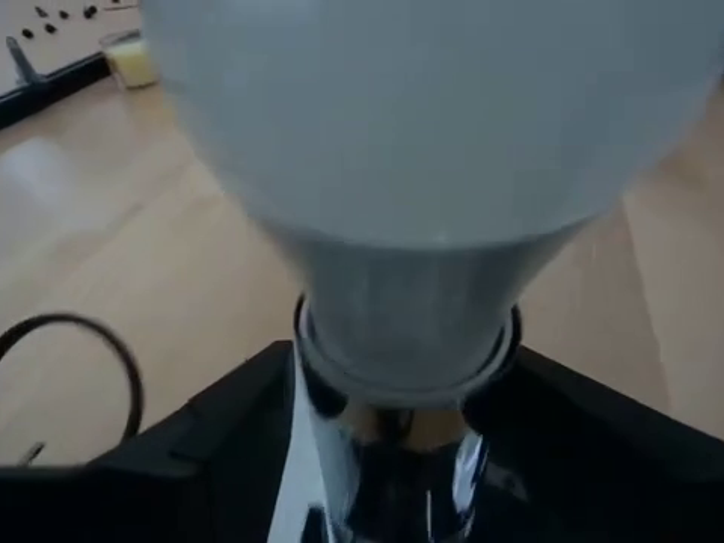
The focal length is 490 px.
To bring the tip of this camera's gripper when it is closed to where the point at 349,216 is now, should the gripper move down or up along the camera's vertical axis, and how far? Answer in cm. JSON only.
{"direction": "up", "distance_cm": 2.6}

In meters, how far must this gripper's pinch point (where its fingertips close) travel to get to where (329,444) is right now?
0.024

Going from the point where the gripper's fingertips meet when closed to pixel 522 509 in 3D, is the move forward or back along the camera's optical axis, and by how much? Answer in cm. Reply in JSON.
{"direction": "forward", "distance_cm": 2.5}

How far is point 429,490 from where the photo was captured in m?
0.098

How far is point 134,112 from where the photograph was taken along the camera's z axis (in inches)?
15.94

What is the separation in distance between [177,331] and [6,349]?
72 millimetres

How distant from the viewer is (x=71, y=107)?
427mm

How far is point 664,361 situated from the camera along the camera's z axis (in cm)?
16.9

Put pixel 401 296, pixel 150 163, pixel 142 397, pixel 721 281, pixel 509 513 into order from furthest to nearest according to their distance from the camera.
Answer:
pixel 150 163 → pixel 721 281 → pixel 142 397 → pixel 509 513 → pixel 401 296

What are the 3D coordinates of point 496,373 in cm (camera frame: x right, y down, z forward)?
(2.3, 1.7, 8.4)

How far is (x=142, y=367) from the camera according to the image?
0.184 metres

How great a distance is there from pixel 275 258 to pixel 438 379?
16.4cm

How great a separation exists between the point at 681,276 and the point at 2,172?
1.355ft

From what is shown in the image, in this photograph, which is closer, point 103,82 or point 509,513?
point 509,513

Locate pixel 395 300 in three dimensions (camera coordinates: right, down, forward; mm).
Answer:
(4, 4, 64)

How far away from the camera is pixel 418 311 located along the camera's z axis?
6.5 cm

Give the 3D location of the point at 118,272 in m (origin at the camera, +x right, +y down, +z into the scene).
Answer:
(-0.118, 0.000, 0.232)

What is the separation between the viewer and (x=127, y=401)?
171 mm

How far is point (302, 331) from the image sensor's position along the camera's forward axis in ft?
0.279

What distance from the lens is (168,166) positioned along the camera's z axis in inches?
12.61

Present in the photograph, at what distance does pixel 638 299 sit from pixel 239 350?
0.517ft

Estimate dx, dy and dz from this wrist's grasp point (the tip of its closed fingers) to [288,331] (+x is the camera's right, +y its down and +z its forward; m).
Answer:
(-0.036, 0.004, 0.084)

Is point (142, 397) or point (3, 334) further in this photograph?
point (3, 334)

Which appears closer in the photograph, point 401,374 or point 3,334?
point 401,374

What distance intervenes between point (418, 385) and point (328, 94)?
48mm

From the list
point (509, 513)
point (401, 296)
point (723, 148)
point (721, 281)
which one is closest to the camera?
point (401, 296)
